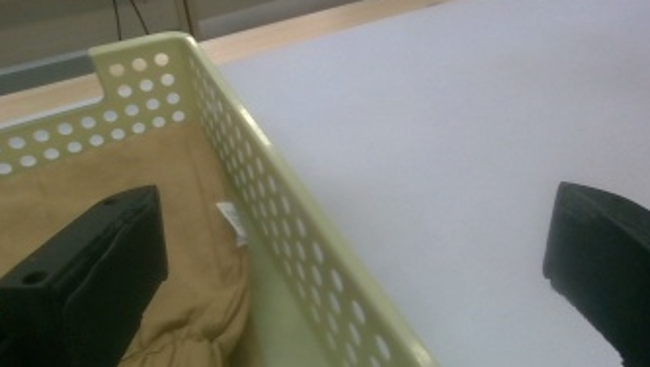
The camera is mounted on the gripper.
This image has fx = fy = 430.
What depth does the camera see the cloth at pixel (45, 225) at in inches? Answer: 9.9
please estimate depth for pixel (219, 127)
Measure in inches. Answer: 10.4
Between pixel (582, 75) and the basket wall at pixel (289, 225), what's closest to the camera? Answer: basket wall at pixel (289, 225)
